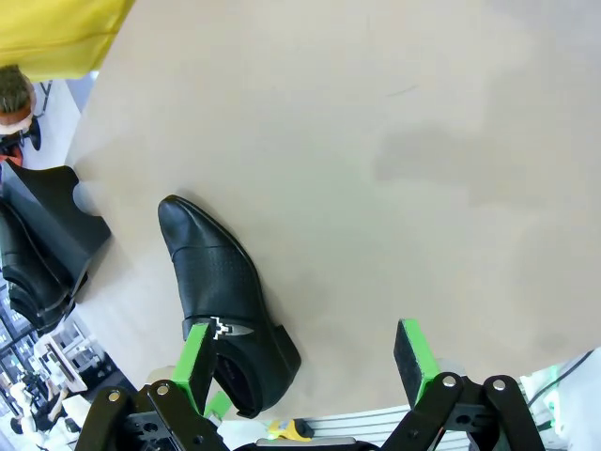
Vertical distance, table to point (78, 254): 3 inches.
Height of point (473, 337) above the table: 0 inches.
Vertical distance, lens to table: 11 inches.
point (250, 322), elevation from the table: 2 inches.
